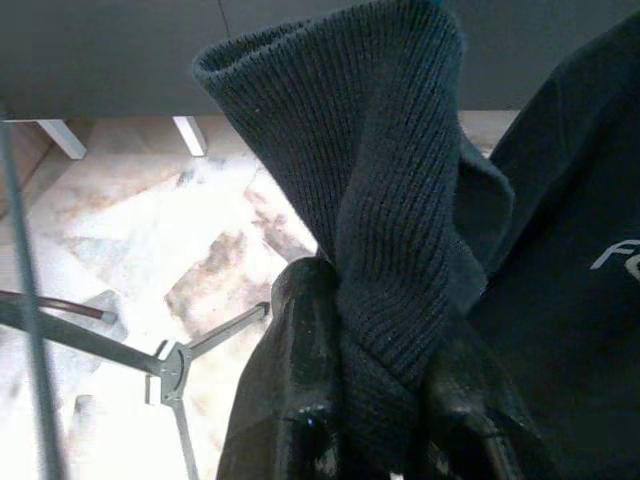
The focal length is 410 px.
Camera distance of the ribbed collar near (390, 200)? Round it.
roughly 6 centimeters
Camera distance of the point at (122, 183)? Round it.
roughly 112 centimeters
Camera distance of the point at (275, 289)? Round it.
roughly 8 centimeters
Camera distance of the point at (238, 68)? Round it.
roughly 7 centimeters
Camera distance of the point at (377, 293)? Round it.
roughly 6 centimeters
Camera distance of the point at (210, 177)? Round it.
roughly 110 centimeters
